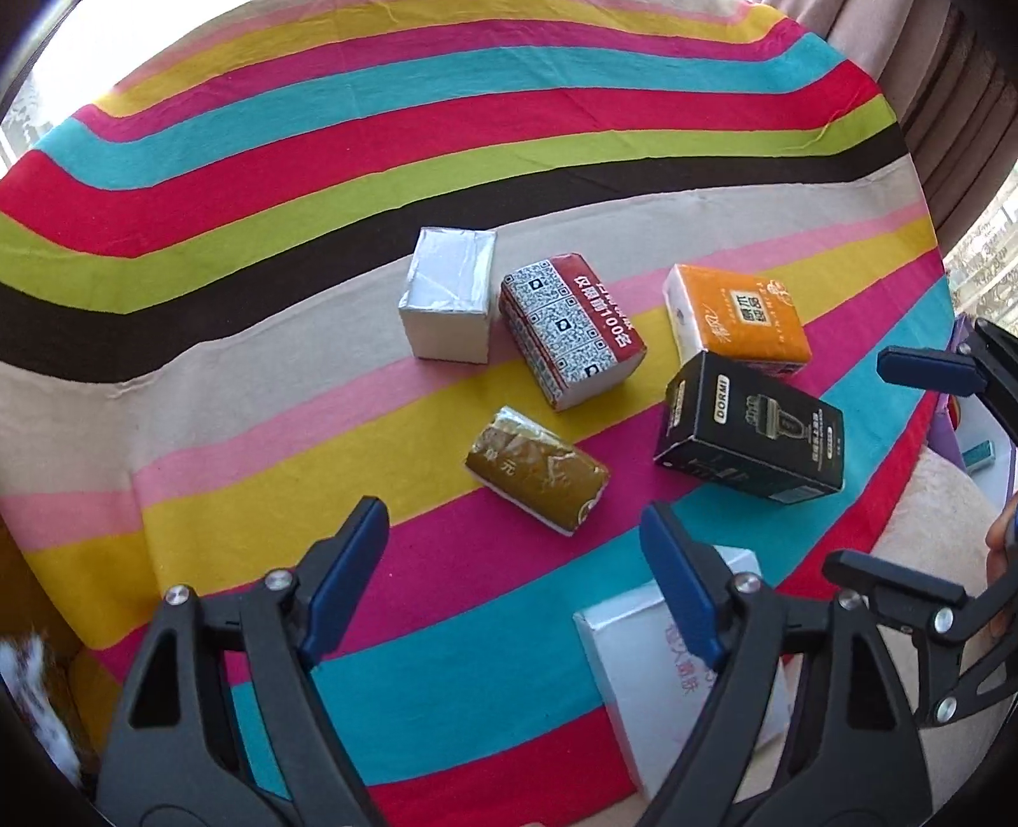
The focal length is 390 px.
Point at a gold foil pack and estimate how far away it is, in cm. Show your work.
Location: (537, 471)
Opposite edges: (479, 433), (594, 507)
Size in the image = sqrt((594 - 479)^2 + (507 - 433)^2) = 137 px
Physical size ≈ 4.6 cm
Depth = focal length * physical size / size in the image = 390 * 4.6 / 137 = 13.1 cm
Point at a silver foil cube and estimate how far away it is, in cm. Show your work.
Location: (448, 293)
Opposite edges: (403, 292), (494, 298)
Size in the image = sqrt((494 - 403)^2 + (298 - 292)^2) = 91 px
Physical size ≈ 3.4 cm
Depth = focal length * physical size / size in the image = 390 * 3.4 / 91 = 14.6 cm
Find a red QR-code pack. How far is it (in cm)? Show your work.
Location: (572, 328)
Opposite edges: (521, 351), (614, 301)
Size in the image = sqrt((614 - 521)^2 + (351 - 301)^2) = 106 px
Physical size ≈ 4.4 cm
Depth = focal length * physical size / size in the image = 390 * 4.4 / 106 = 16.2 cm
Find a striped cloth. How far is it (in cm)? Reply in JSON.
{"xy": [318, 306], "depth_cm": 18.1}
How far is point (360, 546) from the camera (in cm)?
9.1
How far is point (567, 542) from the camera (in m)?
0.146
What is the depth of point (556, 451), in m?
0.131
